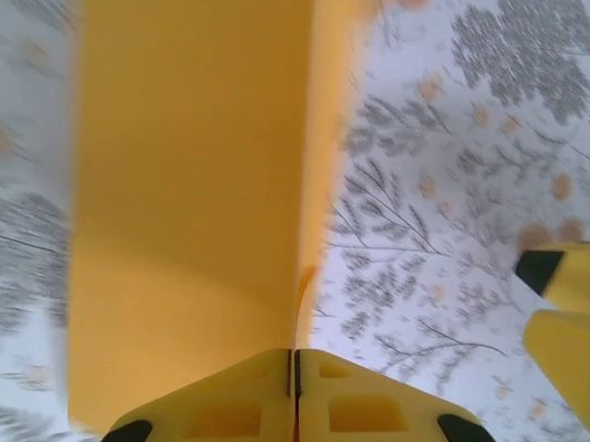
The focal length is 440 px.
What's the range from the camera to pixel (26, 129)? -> Somewhere near 0.19 m.
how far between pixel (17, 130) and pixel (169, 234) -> The distance is about 0.08 m.
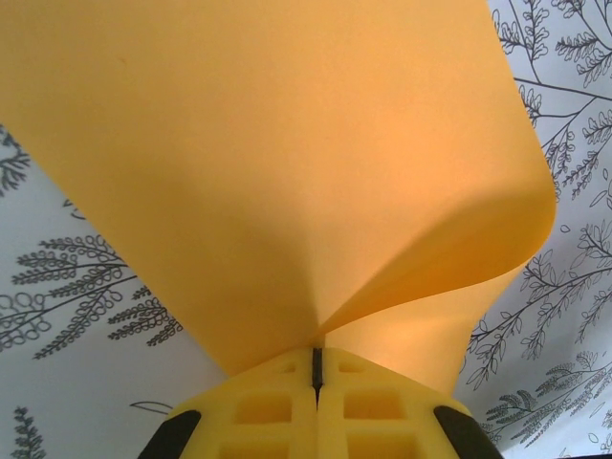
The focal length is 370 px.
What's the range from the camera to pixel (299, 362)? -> Somewhere near 0.08 m.
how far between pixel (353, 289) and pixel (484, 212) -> The distance is about 0.04 m.
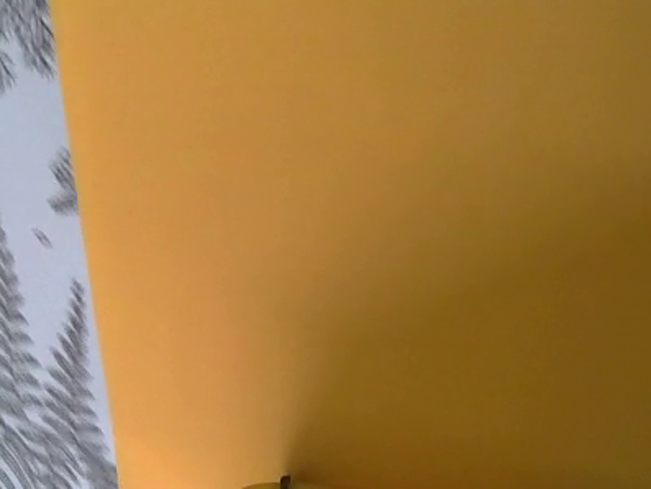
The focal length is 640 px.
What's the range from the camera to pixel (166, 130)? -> Somewhere near 0.08 m.
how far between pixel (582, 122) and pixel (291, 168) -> The distance is about 0.03 m.
